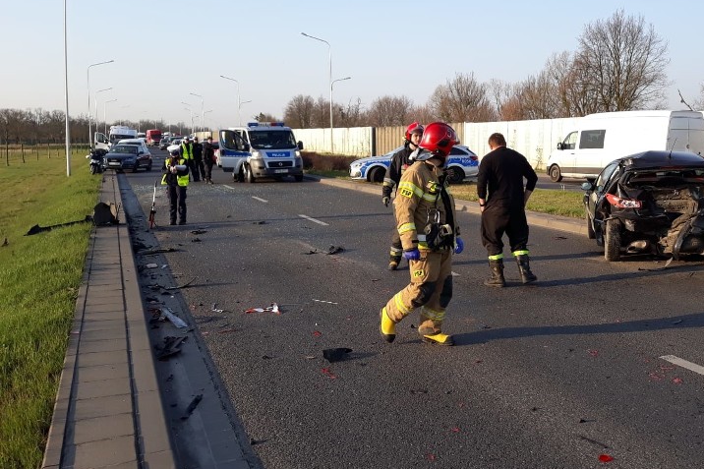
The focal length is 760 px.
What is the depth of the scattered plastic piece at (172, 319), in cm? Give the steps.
Endpoints: (161, 309), (186, 328)
Real size ≈ 31.3 cm
Size in the image = sqrt((186 - 161)^2 + (328 - 309)^2) = 31 px
Depth = focal length * real size / size in the image = 760 * 31.3 / 31 = 767.4 cm
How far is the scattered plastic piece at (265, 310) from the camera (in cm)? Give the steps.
Endpoints: (244, 310), (281, 311)
Real size ≈ 38.9 cm
Size in the image = sqrt((281 - 244)^2 + (311 - 310)^2) = 37 px
Depth = focal length * real size / size in the image = 760 * 38.9 / 37 = 799.0 cm
